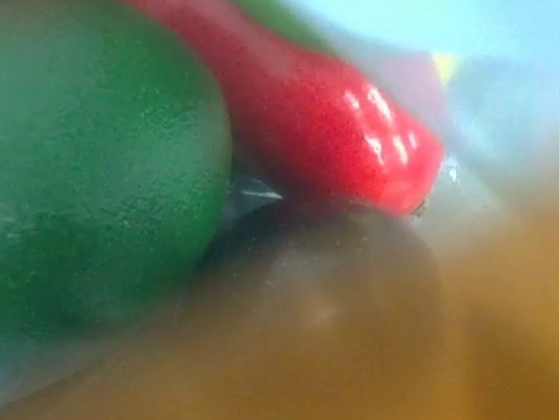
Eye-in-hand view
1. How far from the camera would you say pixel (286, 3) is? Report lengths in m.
0.141 metres
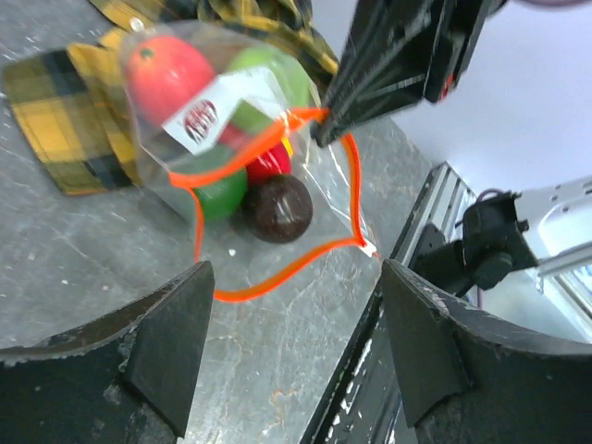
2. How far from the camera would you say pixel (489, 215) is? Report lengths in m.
0.406 metres
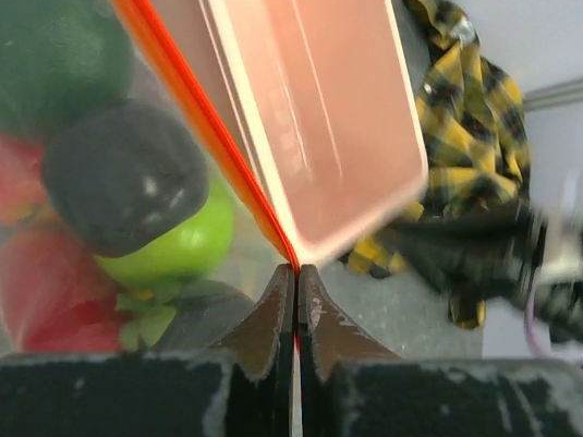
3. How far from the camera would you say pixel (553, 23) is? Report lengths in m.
0.723 metres
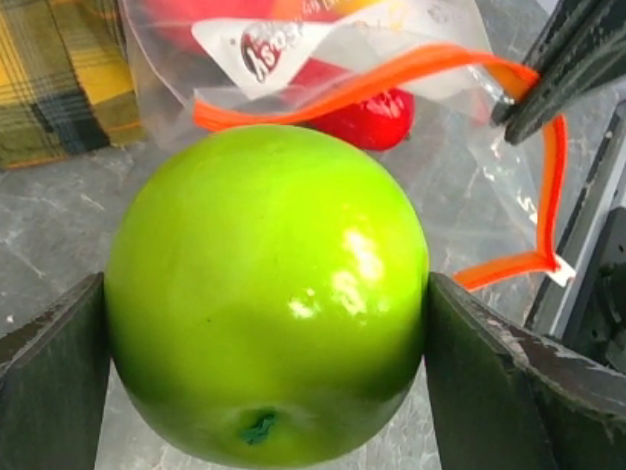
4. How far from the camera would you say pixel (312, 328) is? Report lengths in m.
0.110 metres
